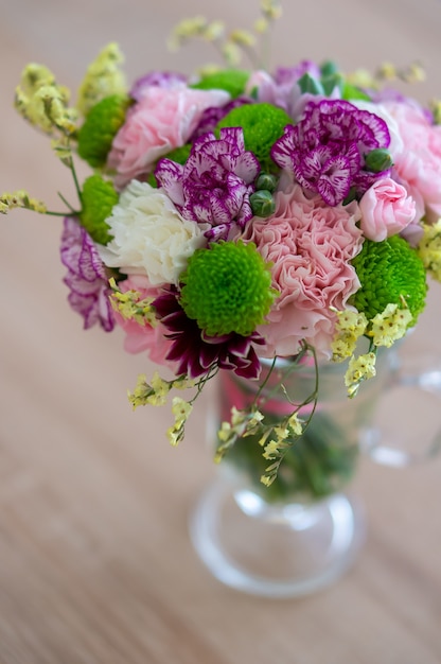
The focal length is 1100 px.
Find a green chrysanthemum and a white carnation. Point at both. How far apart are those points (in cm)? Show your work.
Green chrysanthemum: pixel (227, 289), depth ≈ 39.2 cm
White carnation: pixel (150, 236), depth ≈ 41.1 cm
Difference across the image ≈ 3.5 cm
Depth difference = 41.1 - 39.2 = 1.9 cm
Straight-line distance = √(difference across the image² + depth difference²) = √(3.5² + 1.9²) = 4.0 cm
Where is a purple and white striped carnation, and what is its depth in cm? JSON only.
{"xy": [332, 149], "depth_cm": 41.1}
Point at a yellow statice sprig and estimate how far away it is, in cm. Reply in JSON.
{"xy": [161, 398], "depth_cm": 40.8}
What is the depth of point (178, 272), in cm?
40.6
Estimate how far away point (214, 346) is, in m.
0.402
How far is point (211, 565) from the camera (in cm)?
60.6
